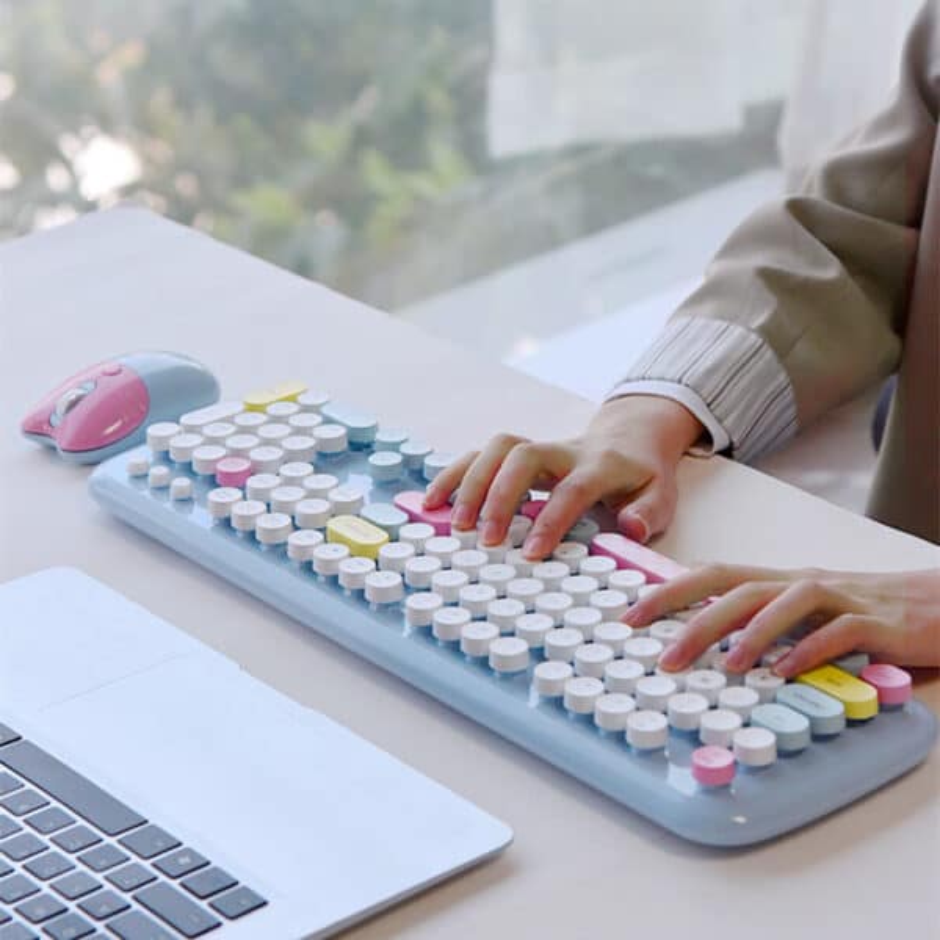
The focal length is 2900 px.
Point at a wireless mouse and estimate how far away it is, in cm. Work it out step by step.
Position in the image: (118, 403)
Edges: (27, 436), (209, 372)
Size in the image = √((209 - 27)² + (436 - 372)²) = 193 px
Actual size ≈ 8.8 cm
Distance from the camera = focal length × actual size / size in the image = 2900 × 8.8 / 193 = 132.2 cm
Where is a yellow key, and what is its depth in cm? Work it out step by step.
Position in the image: (843, 690)
Edges: (804, 672), (876, 710)
Size in the image = √((876 - 804)² + (710 - 672)²) = 81 px
Actual size ≈ 3.0 cm
Distance from the camera = focal length × actual size / size in the image = 2900 × 3.0 / 81 = 107.4 cm
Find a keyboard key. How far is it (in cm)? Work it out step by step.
Position in the image: (176, 911)
Edges: (138, 892), (212, 929)
Size in the image = √((212 - 138)² + (929 - 892)²) = 83 px
Actual size ≈ 2.8 cm
Distance from the camera = focal length × actual size / size in the image = 2900 × 2.8 / 83 = 97.8 cm
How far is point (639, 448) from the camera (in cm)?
127.7
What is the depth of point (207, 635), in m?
1.172
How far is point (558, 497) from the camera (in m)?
1.207
